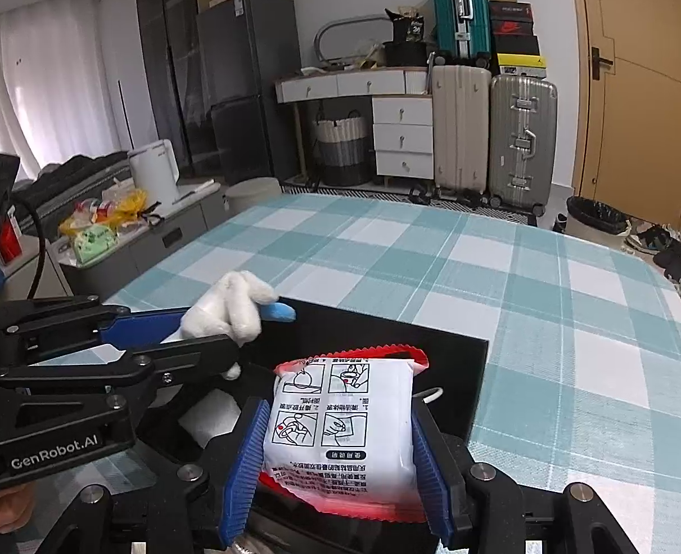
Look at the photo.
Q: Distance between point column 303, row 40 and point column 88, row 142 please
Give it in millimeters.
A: 2341 millimeters
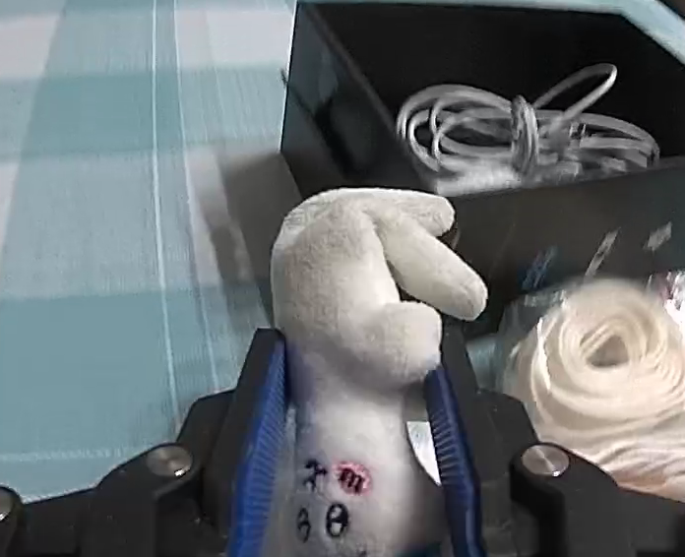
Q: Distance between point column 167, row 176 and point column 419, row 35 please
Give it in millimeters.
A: 121 millimeters
